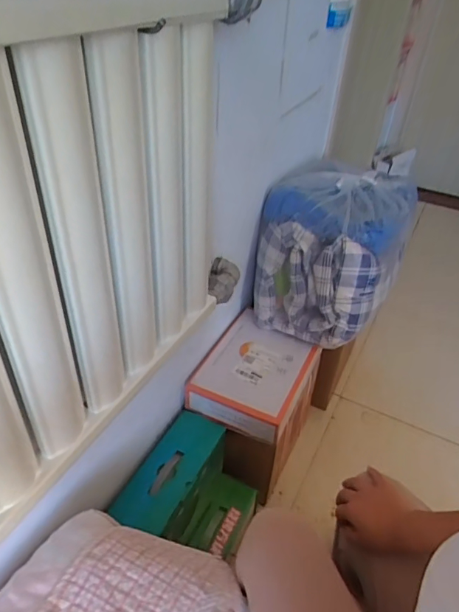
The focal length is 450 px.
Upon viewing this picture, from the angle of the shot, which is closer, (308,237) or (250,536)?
(250,536)

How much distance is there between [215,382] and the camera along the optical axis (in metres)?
0.995

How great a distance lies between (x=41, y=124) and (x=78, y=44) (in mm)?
79

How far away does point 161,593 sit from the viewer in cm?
58.7

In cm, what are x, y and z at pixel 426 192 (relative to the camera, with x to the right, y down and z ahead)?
(115.8, -66.7, 265.1)

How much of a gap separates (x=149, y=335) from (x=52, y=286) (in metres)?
0.237

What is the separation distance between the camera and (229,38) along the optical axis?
0.662m

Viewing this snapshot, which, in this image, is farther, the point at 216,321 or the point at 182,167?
the point at 216,321

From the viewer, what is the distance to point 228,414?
3.189 ft

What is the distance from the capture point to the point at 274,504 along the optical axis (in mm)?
1142

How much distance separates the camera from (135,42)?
0.469 m

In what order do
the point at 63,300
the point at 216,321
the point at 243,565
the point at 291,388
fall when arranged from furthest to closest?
the point at 216,321 → the point at 291,388 → the point at 243,565 → the point at 63,300

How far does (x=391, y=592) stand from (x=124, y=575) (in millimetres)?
352

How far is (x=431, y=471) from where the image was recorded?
1.243m

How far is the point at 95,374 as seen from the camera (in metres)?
0.607

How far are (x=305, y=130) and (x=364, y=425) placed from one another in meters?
0.884

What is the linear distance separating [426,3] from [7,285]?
8.095 ft

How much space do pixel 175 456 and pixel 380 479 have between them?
41.3 cm

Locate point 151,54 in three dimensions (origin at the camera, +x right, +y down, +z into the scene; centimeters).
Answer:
(-8.7, -28.1, 50.1)

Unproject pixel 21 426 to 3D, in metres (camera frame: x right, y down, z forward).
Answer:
(-0.240, 0.139, 0.518)

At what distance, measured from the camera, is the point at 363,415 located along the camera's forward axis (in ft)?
4.532

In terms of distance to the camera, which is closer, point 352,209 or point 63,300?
point 63,300

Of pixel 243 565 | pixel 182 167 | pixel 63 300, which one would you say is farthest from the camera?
pixel 182 167
